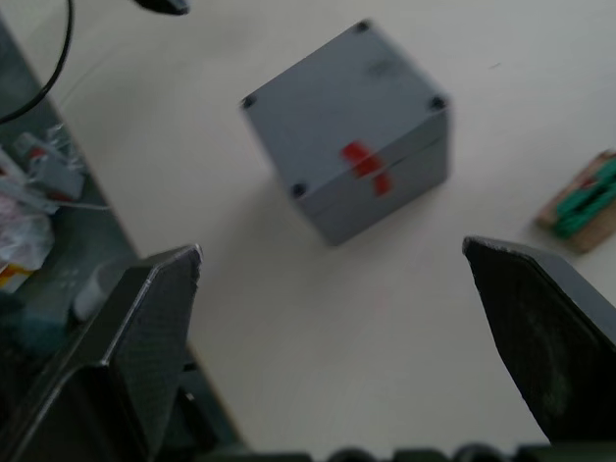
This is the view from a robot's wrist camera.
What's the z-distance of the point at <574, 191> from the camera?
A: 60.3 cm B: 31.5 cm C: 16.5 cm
C
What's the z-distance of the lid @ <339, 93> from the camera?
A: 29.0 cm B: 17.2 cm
B
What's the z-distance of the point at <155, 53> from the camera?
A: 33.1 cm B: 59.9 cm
A
